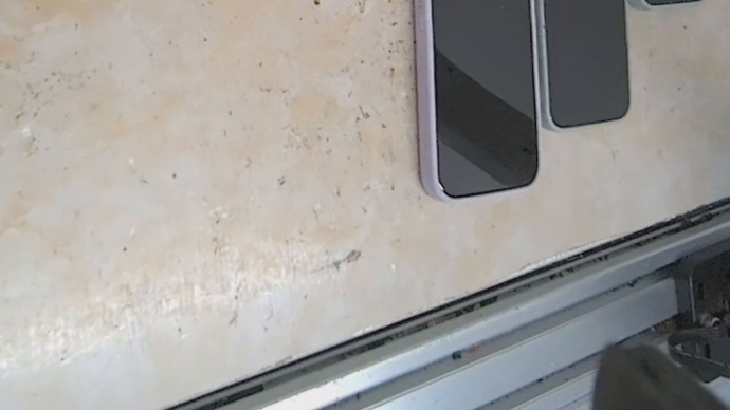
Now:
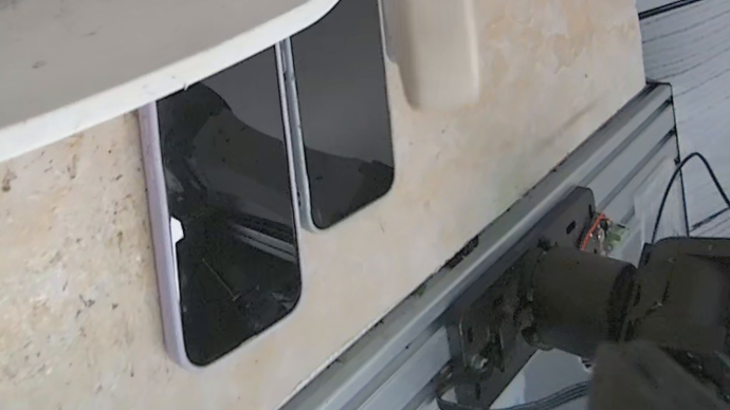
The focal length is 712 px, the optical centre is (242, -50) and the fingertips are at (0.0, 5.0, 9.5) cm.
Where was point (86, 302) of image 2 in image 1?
[363, 113]
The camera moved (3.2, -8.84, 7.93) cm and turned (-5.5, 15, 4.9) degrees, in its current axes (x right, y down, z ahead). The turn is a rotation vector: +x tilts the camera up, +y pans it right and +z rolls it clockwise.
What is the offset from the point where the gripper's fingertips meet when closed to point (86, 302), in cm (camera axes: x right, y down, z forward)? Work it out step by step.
In image 1: (363, 113)
Lens distortion: small
Corrected for the turn = (363, 113) rotated by (5.5, -15, -4.9) degrees = (185, 38)
Shift in y = 38 − 302 = -264 px
Pixels from centre = 38 − (-50) = 88 px
Depth = (focal length × move down − pixels from centre × move ahead) ÷ shift = (712 × (-8.84) − 88 × 7.93) ÷ (-264) = (-6294.08 − 697.84) ÷ (-264) = -6991.92 ÷ (-264) = 26.5 cm
Right of the camera ≈ -5.8 cm
Down from the camera ≈ 12.3 cm
Offset = (right, down, depth) − fingertips = (-5.8, 12.3, 26.5) − (0.0, 5.0, 9.5) = (-5.8, 7.3, 17.0) cm
Is that point where the fingertips would close? no
